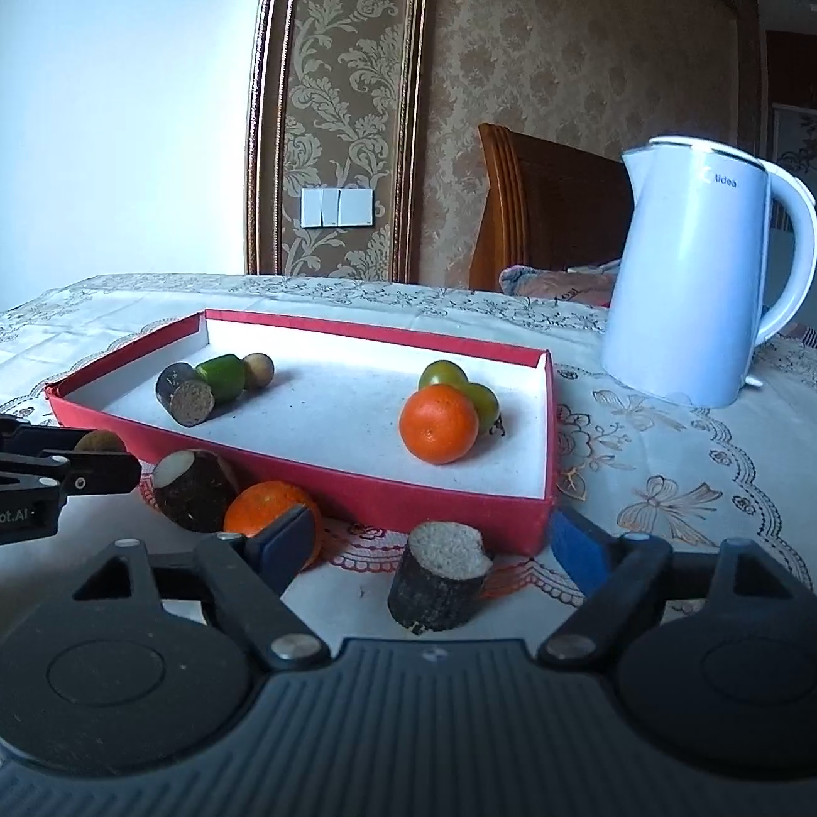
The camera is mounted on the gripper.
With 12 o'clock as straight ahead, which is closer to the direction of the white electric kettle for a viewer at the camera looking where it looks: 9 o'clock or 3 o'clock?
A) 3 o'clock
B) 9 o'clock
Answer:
A
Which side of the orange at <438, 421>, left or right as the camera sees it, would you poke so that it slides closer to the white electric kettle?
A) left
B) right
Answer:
A
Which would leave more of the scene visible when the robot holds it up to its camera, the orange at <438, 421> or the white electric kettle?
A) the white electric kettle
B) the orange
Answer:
B
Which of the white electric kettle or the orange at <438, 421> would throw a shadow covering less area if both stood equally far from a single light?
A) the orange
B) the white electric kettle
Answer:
A
